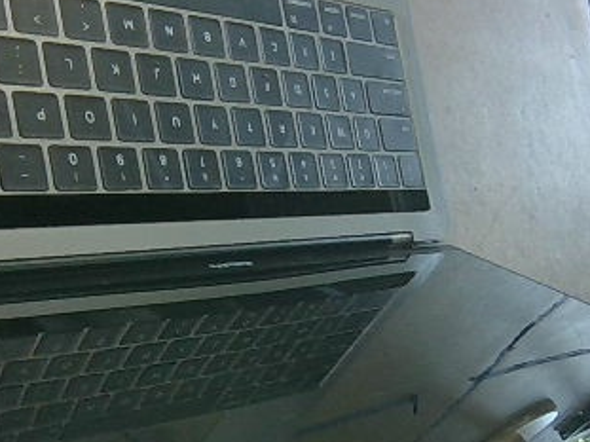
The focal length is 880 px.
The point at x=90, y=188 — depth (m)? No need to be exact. Around 0.33 m
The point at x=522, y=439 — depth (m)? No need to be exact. Around 0.24 m
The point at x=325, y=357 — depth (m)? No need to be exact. Around 0.29 m
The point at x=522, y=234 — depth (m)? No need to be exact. Around 0.54 m
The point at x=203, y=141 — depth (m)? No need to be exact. Around 0.37 m
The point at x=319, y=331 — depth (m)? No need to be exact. Around 0.31 m
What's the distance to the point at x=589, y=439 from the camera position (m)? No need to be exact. Around 0.25 m
